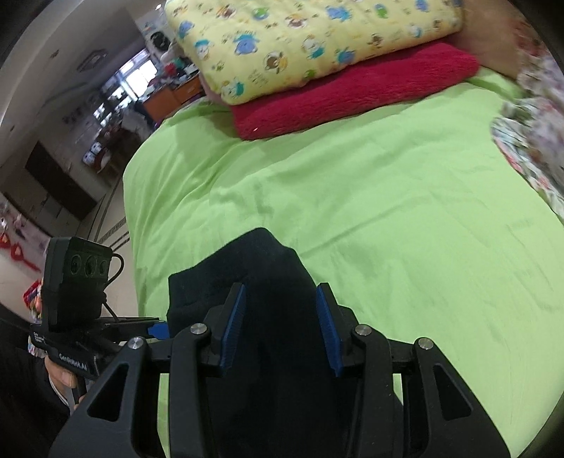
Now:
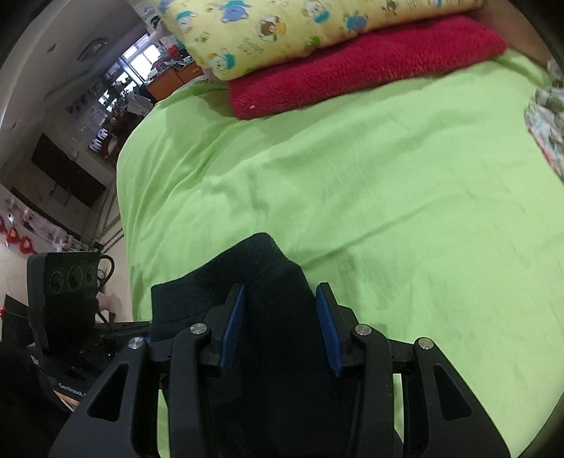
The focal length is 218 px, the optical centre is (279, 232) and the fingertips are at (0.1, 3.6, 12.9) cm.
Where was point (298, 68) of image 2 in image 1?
[295, 97]
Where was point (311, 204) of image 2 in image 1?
[307, 208]
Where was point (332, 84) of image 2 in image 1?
[323, 111]
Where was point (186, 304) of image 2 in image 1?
[198, 289]
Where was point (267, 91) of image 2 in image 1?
[268, 116]
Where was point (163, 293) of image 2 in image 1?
[178, 280]
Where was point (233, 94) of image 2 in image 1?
[238, 118]
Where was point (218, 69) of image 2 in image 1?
[229, 95]
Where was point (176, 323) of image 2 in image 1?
[190, 306]
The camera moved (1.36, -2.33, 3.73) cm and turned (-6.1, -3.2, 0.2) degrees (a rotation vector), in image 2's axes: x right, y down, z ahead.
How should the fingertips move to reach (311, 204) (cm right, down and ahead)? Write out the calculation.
In image 1: (307, 208)
Lens distortion: small
With the camera's turn undone = (307, 208) rotated by (6.1, 3.2, -0.2) degrees = (320, 184)
Parallax in y = 184 - 204 = -20 px
Pixels from centre = 184 - 232 = -48 px
Depth = (focal length × move down - pixels from centre × move ahead) / parallax = (218 × (-2.33) - (-48) × 3.73) / (-20) = (-507.94 - (-179.04)) / (-20) = -328.9 / (-20) = 16.4 cm
Right of the camera = (x - centre x) × depth / focal length = (311 - 279) × 16.4 / 218 = 2.4 cm
Down from the camera = (y - centre y) × depth / focal length = (204 - 232) × 16.4 / 218 = -2.1 cm
From the fingertips = (right, down, depth) - fingertips = (2.4, -2.1, 16.4) - (0.1, 3.6, 12.9) = (2.3, -5.7, 3.5) cm
Would the fingertips close on that exact spot? no
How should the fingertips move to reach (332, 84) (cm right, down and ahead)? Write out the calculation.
In image 1: (323, 111)
Lens distortion: too large to triangulate
Depth by eye ≈ 19.8 cm
Right of the camera ≈ 5.9 cm
Down from the camera ≈ -16.6 cm
From the fingertips = (right, down, depth) - fingertips = (5.9, -16.6, 19.8) - (0.1, 3.6, 12.9) = (5.8, -20.2, 6.9) cm
Would the fingertips close on that exact spot? no
